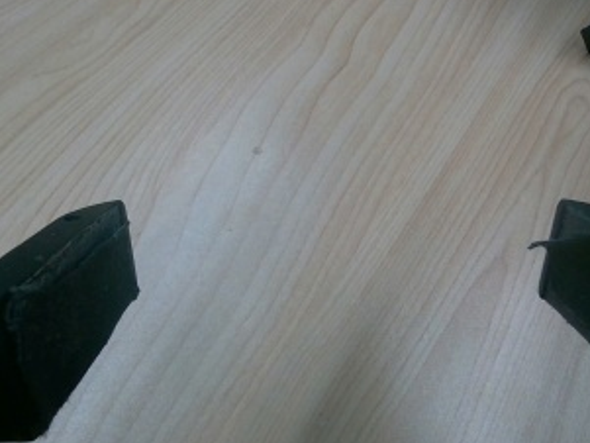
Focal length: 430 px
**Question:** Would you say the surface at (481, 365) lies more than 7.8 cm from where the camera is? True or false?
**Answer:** true

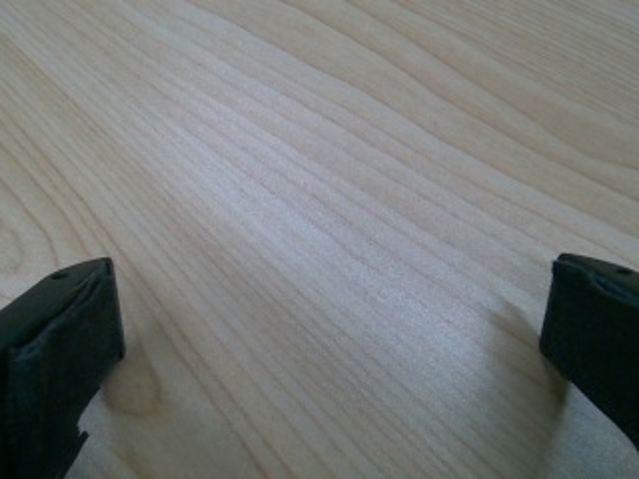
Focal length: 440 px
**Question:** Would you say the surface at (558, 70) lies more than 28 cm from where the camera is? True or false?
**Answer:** false

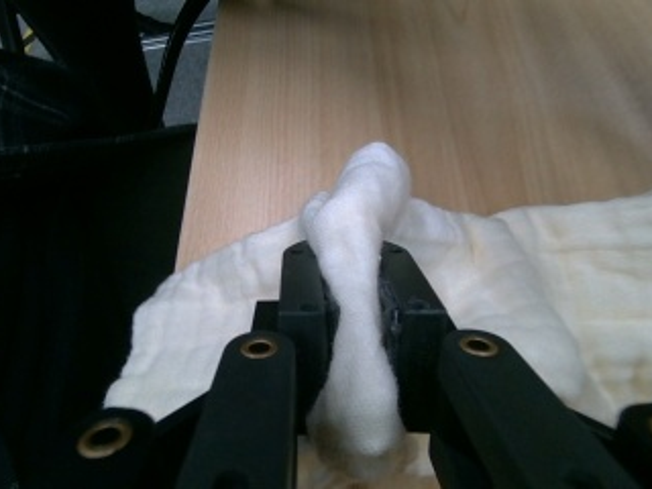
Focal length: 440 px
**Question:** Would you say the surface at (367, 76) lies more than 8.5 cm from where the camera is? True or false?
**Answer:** true

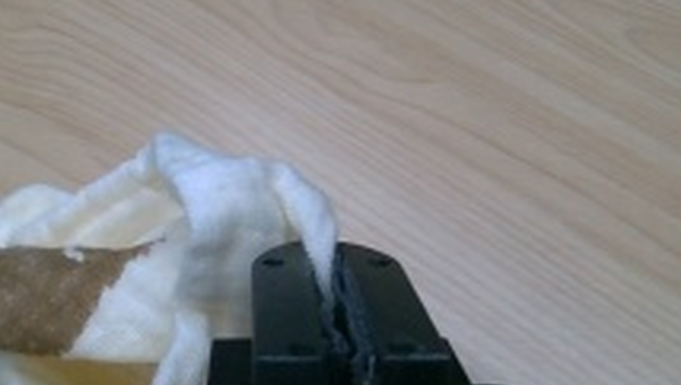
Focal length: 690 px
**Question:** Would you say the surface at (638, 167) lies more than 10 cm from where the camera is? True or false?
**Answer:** true

